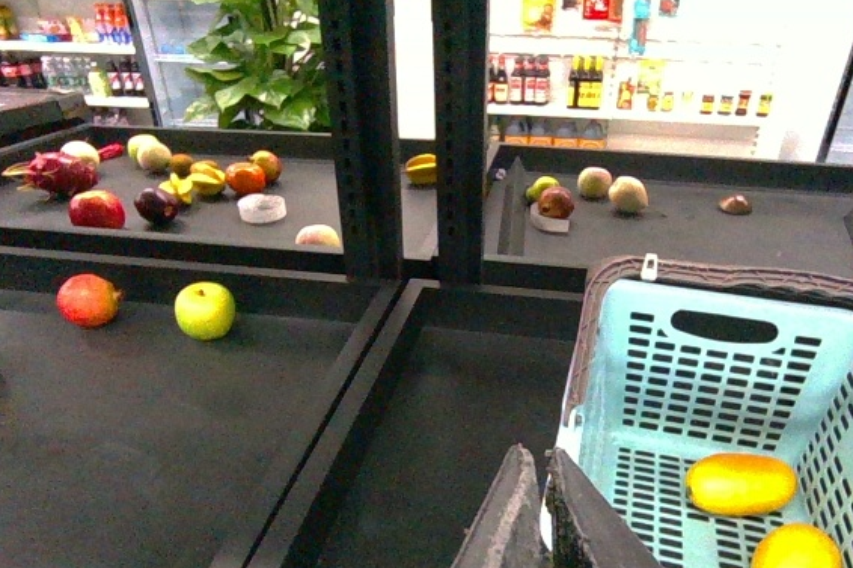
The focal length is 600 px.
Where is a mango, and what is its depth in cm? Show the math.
Position in the image: (730, 482)
Endpoints: (686, 484), (796, 484)
Apparent size = 796 − 686 = 110 px
Actual size ≈ 10.6 cm
Distance from the camera = focal length × actual size / apparent size = 600 × 10.6 / 110 = 57.8 cm
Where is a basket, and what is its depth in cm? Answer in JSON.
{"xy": [686, 375], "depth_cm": 66.0}
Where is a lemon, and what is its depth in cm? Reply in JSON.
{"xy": [797, 561], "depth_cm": 50.1}
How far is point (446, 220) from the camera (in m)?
0.882
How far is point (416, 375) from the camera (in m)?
0.824
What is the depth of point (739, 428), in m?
0.674
